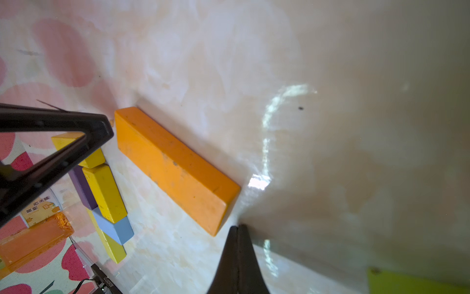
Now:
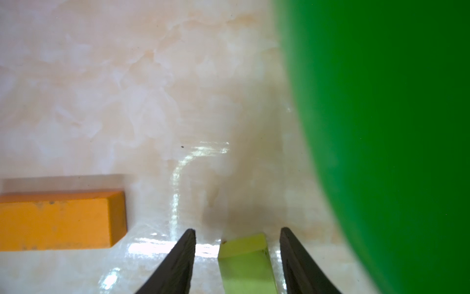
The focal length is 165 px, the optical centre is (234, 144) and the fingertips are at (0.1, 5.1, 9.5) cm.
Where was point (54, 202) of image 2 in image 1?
[176, 165]
